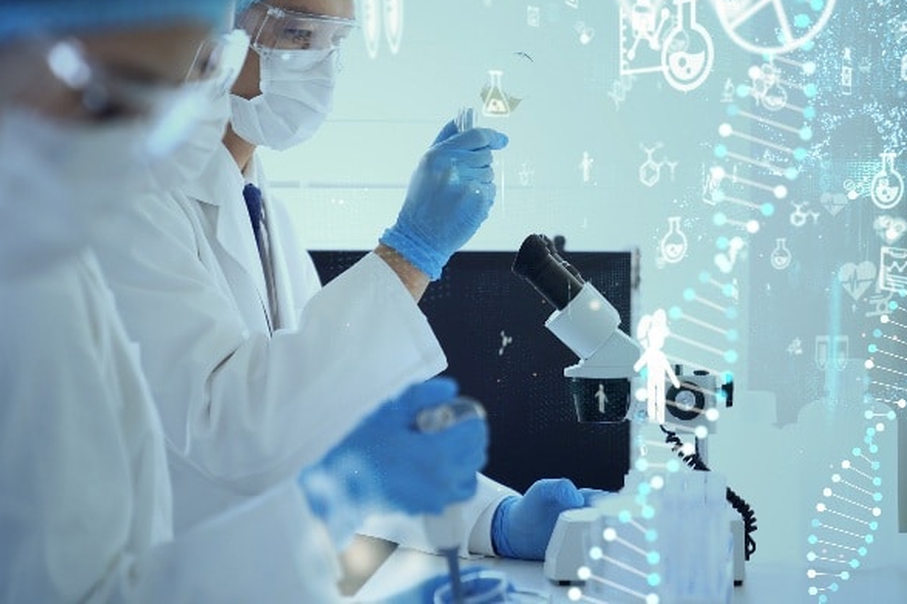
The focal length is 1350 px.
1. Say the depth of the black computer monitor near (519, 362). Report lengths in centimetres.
Depth: 151.5 cm.
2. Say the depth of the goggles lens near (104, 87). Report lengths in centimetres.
Depth: 70.7 cm.
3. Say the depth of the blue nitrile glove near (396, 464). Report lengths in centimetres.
Depth: 93.1 cm.
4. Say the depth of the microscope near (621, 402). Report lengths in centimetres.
Depth: 122.3 cm.
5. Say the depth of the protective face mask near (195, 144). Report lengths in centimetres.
Depth: 109.8 cm.
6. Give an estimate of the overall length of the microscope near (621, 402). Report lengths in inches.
That's around 14.1 in.
